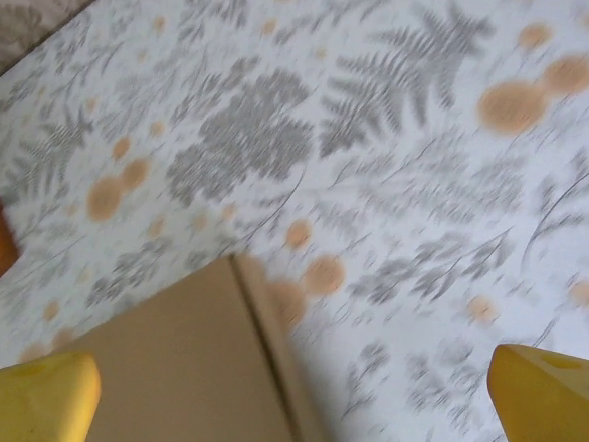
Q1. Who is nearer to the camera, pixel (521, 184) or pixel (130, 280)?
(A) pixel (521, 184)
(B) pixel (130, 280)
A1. (A) pixel (521, 184)

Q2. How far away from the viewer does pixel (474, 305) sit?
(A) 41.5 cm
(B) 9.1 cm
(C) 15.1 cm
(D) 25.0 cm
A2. (D) 25.0 cm

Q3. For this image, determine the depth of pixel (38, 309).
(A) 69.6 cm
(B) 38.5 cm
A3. (B) 38.5 cm

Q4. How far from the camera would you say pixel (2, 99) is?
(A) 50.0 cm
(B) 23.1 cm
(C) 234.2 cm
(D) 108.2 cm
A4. (A) 50.0 cm

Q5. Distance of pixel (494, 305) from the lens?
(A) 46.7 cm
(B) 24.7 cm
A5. (B) 24.7 cm

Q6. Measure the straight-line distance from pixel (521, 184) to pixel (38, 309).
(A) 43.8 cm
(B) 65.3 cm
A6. (A) 43.8 cm

